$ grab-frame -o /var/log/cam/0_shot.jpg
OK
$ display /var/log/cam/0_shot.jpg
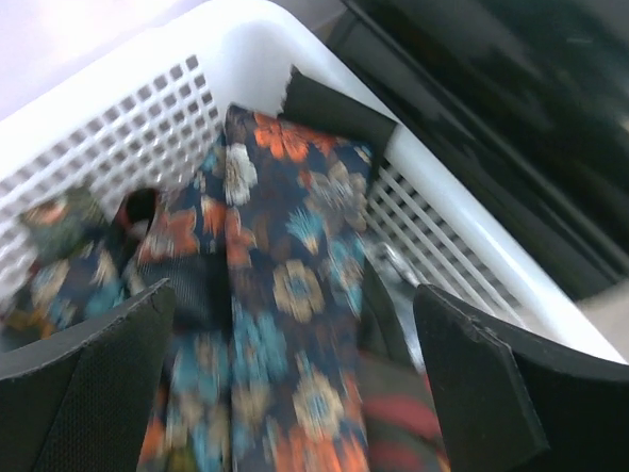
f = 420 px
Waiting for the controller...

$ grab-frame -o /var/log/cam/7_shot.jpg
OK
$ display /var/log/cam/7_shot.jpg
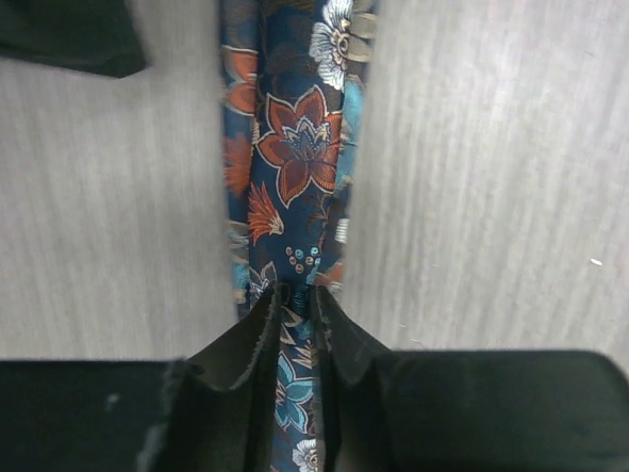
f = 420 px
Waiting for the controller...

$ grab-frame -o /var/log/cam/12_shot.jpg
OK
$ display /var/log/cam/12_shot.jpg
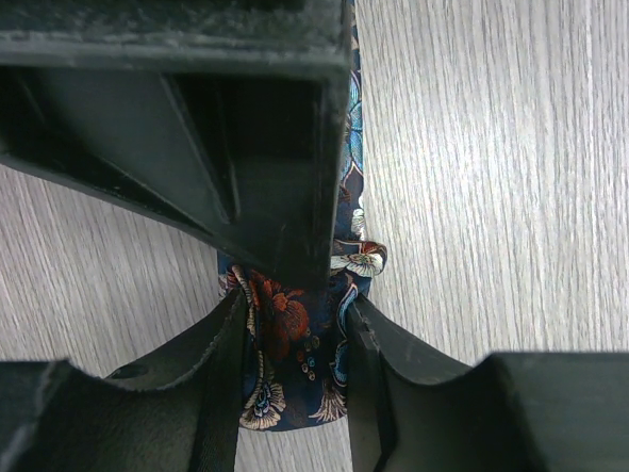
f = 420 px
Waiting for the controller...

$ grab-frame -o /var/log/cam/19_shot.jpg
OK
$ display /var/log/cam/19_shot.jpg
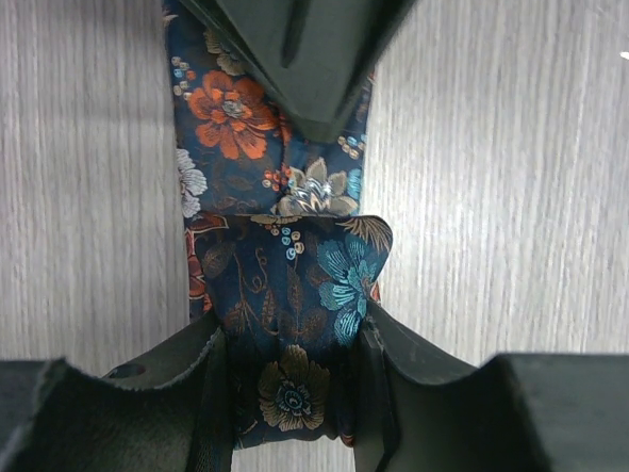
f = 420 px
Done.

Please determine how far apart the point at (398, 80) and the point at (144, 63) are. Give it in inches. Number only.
3.8
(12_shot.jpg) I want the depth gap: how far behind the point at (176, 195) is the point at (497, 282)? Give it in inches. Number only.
3.1
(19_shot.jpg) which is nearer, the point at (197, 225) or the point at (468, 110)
point at (197, 225)
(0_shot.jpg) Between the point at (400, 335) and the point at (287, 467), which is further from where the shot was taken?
point at (400, 335)
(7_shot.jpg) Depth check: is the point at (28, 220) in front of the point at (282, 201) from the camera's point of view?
no
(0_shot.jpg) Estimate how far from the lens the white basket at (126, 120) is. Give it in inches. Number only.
8.7
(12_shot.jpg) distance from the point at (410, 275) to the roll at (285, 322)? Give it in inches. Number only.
2.4
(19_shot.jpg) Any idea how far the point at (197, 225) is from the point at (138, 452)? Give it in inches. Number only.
2.8
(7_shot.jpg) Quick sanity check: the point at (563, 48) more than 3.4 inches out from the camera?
yes
